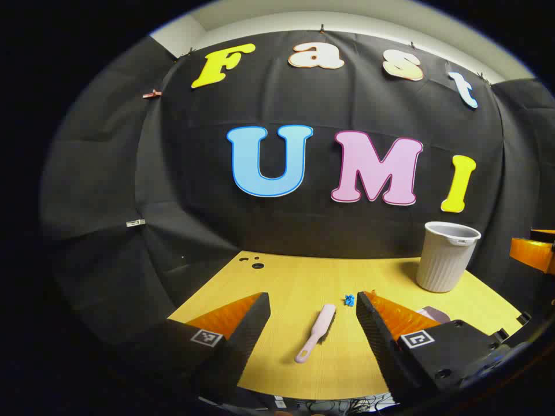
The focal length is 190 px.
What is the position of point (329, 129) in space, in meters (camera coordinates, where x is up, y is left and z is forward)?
(0.341, -0.185, 0.620)

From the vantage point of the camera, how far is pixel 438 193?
556mm

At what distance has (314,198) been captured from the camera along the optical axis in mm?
709

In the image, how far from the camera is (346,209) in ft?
2.28

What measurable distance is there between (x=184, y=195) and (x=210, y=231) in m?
0.23

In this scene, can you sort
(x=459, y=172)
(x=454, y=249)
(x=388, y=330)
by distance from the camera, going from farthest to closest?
(x=459, y=172) → (x=454, y=249) → (x=388, y=330)

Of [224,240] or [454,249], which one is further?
[224,240]

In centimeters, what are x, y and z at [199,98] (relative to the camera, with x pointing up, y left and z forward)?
(57.4, 39.5, 67.1)

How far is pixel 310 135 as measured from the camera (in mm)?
631

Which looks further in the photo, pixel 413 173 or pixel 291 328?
pixel 413 173

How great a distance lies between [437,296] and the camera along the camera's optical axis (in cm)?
37.8

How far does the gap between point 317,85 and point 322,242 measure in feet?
2.48

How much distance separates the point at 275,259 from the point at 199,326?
2.517 ft

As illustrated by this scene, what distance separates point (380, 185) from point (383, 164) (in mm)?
95

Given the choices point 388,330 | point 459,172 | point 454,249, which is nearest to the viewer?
point 388,330

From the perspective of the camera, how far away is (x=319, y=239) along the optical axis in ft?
2.49

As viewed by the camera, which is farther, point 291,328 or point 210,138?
point 210,138

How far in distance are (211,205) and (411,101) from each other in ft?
3.27

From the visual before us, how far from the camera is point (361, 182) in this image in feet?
2.13

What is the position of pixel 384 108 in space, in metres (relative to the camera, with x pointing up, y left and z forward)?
(0.451, -0.395, 0.535)

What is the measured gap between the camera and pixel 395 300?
44.6cm

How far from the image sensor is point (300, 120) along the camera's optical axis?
0.62 metres

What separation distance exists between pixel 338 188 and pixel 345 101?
15.59 inches
